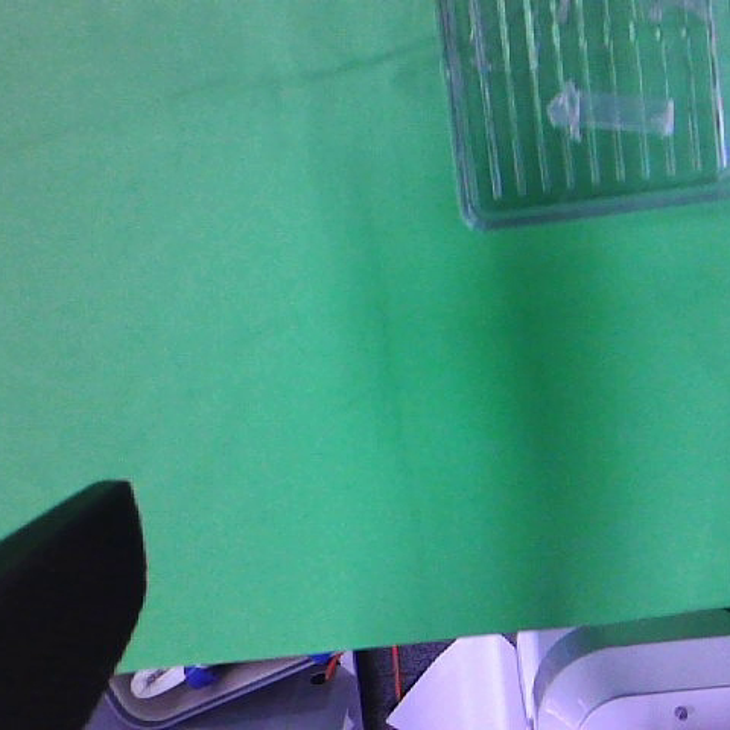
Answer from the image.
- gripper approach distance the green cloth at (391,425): 21.5 cm
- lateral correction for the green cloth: left by 2.0 cm
